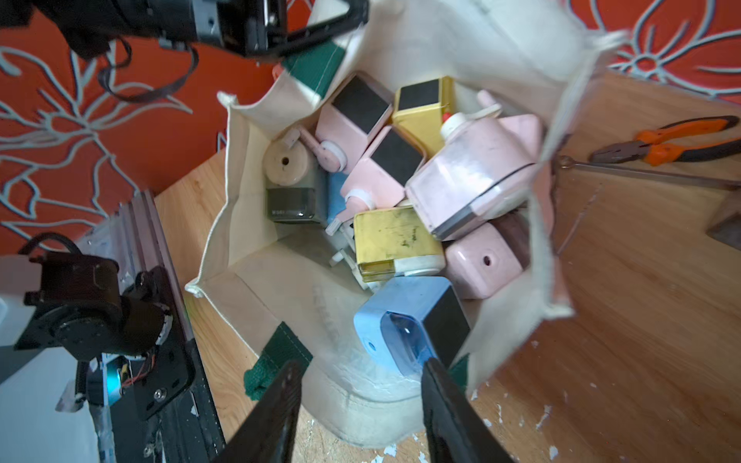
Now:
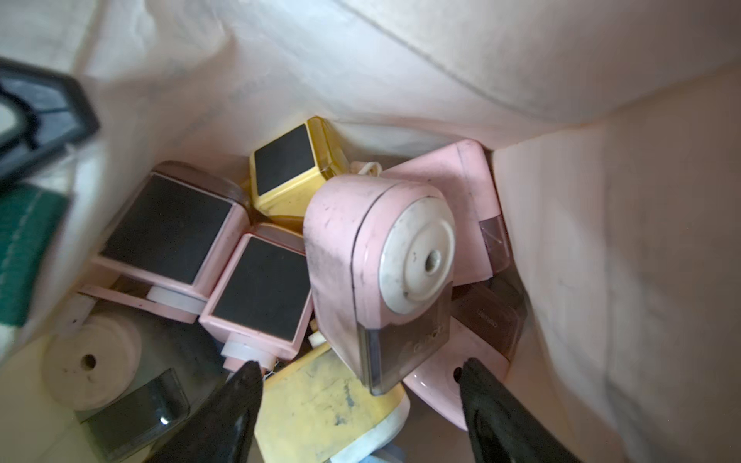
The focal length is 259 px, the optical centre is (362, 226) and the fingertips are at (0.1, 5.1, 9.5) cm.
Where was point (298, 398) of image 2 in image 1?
[385, 224]
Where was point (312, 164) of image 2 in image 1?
[436, 102]
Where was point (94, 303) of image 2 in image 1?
[299, 136]
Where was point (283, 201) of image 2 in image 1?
[411, 118]
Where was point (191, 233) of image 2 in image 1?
[367, 112]
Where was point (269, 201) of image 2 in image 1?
[403, 115]
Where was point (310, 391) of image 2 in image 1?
[393, 224]
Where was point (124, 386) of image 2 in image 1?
[294, 181]
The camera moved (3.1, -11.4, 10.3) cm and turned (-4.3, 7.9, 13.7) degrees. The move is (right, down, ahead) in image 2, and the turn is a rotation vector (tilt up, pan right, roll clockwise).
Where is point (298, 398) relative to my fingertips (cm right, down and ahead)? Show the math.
In image 1: (385, 224)
Lens distortion: small
Without the rotation = (385, 224) rotated by (4.3, -7.9, -13.7) degrees = (346, 204)
Parallax in y = 204 - 398 = -194 px
Pixels from centre = 204 - 226 = -22 px
Depth = (focal length * move down - pixels from centre * move ahead) / parallax = (259 * (-11.4) - (-22) * 10.3) / (-194) = (-2952.6 - (-226.6)) / (-194) = -2726 / (-194) = 14.1 cm
Right of the camera ~ -3.5 cm
Down from the camera ~ 8.8 cm
Offset = (right, down, depth) - fingertips = (-3.5, 8.8, 14.1) - (0.1, 5.1, 9.5) = (-3.6, 3.7, 4.6) cm
Would closing now pinch that exact spot? no
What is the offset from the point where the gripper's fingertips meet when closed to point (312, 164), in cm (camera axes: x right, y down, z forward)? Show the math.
In image 1: (436, 102)
Lens distortion: small, but non-square pixels can throw off triangulation
Depth ~ 14.4 cm
Right of the camera ~ -2.8 cm
Down from the camera ~ -3.2 cm
Offset = (right, down, depth) - fingertips = (-2.8, -3.2, 14.4) - (0.1, 5.1, 9.5) = (-2.9, -8.3, 4.9) cm
Would closing now pinch that exact spot? no
